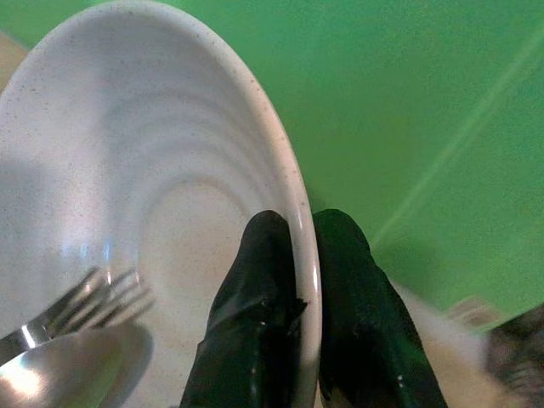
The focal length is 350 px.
pixel [6, 298] z-depth = 14.6 centimeters
camera depth of pixel [38, 333] = 14.5 centimeters
camera range to pixel [3, 146] = 13.7 centimeters
pixel [157, 292] range from camera = 14.0 centimeters
